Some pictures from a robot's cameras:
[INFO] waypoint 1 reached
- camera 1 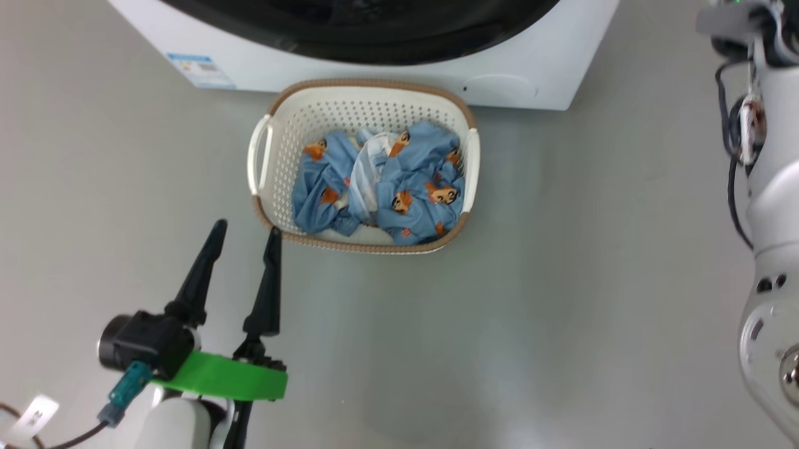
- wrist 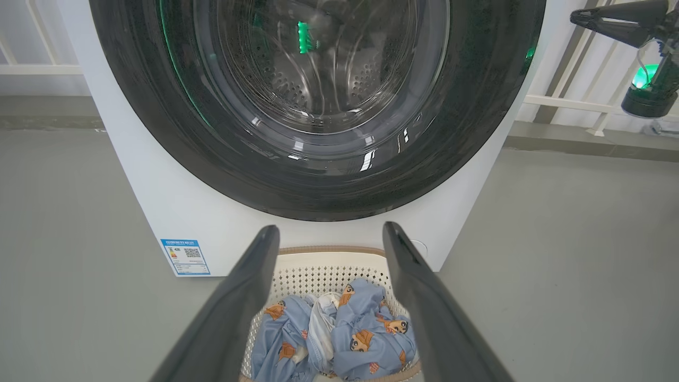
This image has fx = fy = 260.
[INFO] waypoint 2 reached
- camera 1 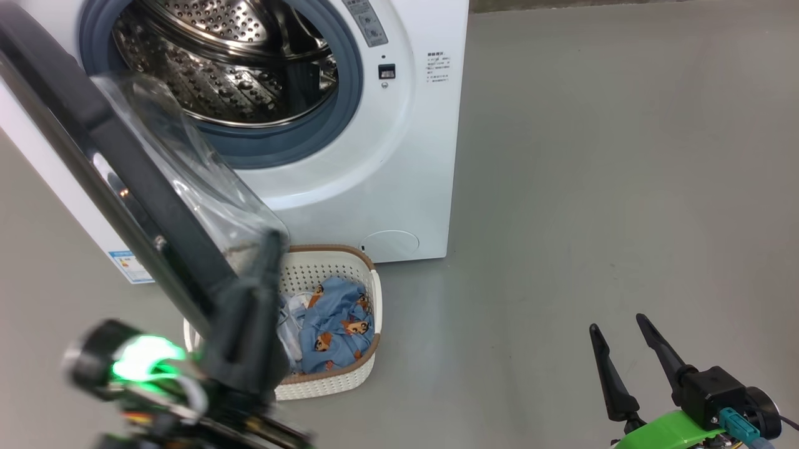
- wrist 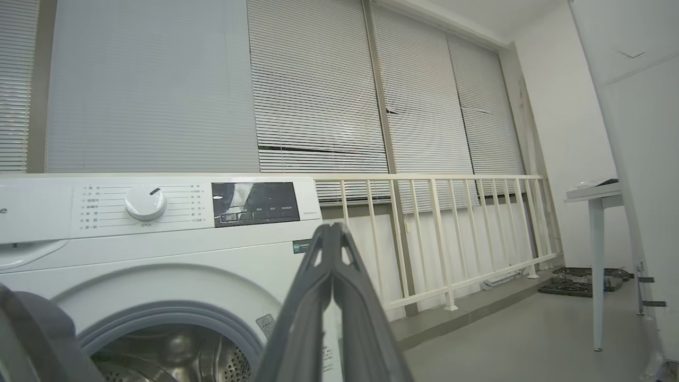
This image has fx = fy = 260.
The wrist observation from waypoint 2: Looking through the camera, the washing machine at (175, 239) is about 40.6 centimetres away.
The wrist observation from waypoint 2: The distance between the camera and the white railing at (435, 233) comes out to 174.1 centimetres.
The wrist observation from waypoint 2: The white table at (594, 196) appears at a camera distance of 95.4 centimetres.
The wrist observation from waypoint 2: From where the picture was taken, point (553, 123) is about 220.6 centimetres away.
